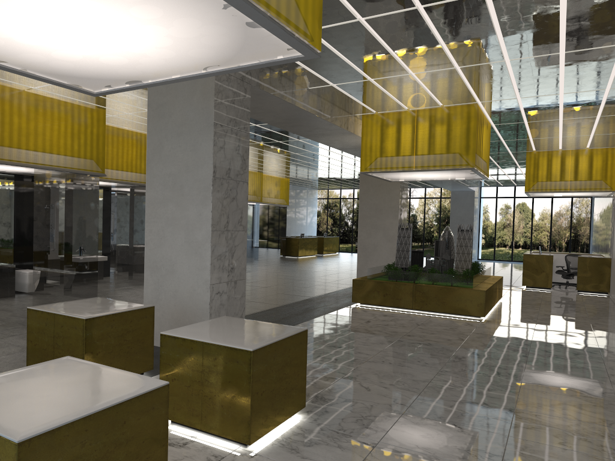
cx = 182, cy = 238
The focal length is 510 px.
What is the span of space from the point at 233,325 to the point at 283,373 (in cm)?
95

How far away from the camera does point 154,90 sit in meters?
10.3

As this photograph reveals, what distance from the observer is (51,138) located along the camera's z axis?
46.5 ft

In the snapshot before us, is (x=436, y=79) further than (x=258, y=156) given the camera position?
No

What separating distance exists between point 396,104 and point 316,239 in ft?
91.9

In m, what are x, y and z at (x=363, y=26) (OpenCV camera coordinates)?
(3.07, -3.59, 8.68)

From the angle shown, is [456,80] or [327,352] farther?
[456,80]

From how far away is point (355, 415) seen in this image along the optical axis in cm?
681

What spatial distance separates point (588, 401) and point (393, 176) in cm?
994

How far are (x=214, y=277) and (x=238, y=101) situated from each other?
3505 millimetres

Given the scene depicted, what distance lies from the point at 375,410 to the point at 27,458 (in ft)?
17.5

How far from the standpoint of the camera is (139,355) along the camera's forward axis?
8.07m

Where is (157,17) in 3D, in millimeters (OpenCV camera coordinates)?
(-195, -1764, 4084)

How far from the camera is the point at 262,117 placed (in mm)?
13703

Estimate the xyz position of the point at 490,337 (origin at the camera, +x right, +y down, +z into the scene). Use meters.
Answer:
(7.14, 2.31, 11.91)

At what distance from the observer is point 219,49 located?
4.81 meters

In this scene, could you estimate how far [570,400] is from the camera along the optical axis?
7.63m

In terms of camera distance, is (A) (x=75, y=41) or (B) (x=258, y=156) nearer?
(A) (x=75, y=41)

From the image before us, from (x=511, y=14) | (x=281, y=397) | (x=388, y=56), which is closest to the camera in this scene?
(x=281, y=397)

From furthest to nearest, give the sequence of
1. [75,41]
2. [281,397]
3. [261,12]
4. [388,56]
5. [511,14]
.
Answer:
1. [388,56]
2. [511,14]
3. [281,397]
4. [75,41]
5. [261,12]

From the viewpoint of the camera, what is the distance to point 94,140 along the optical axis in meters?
15.4

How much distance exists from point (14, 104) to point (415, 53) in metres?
9.42

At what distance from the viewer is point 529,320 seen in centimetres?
1434
